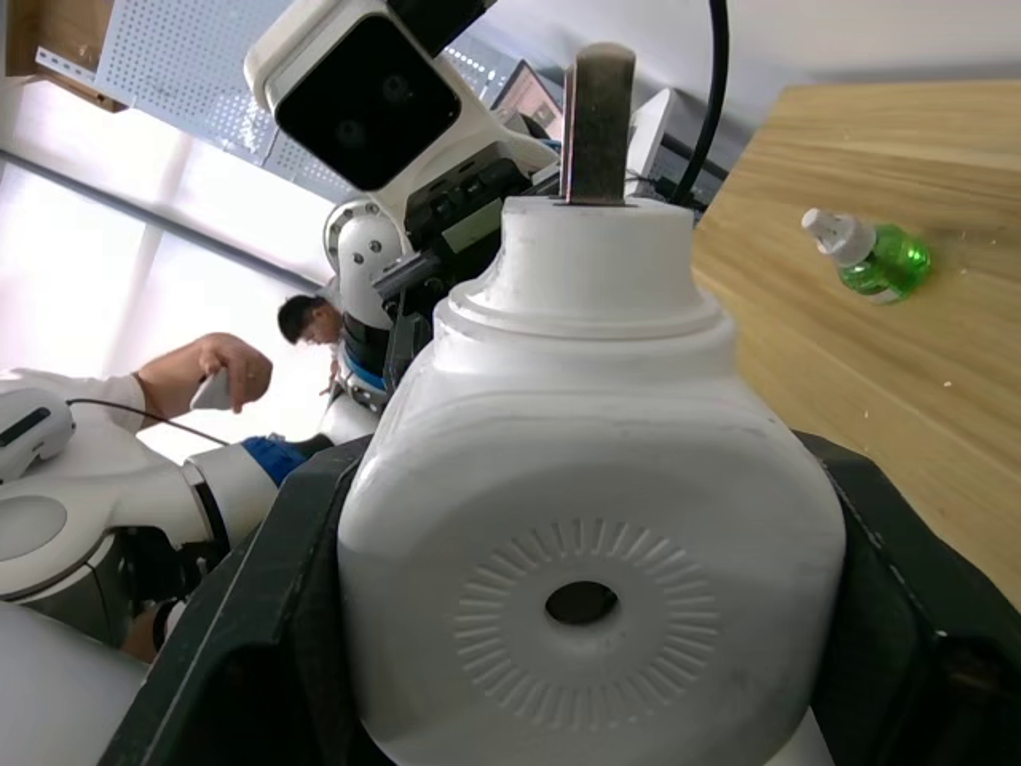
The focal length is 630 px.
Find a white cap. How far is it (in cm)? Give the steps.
Position in the image: (846, 238)
Endpoints: (802, 219), (868, 252)
Apparent size = sqrt((868 - 802)^2 + (252 - 219)^2) = 74 px
True size ≈ 4.5 cm
Depth = focal length * true size / apparent size = 630 * 4.5 / 74 = 38.3 cm
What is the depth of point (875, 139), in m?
0.487
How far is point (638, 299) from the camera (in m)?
0.068
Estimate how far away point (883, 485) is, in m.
0.074
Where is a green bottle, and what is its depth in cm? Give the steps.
Position in the image: (881, 262)
Endpoints: (804, 216), (919, 285)
Apparent size = sqrt((919 - 804)^2 + (285 - 216)^2) = 134 px
True size ≈ 8.5 cm
Depth = focal length * true size / apparent size = 630 * 8.5 / 134 = 40.0 cm
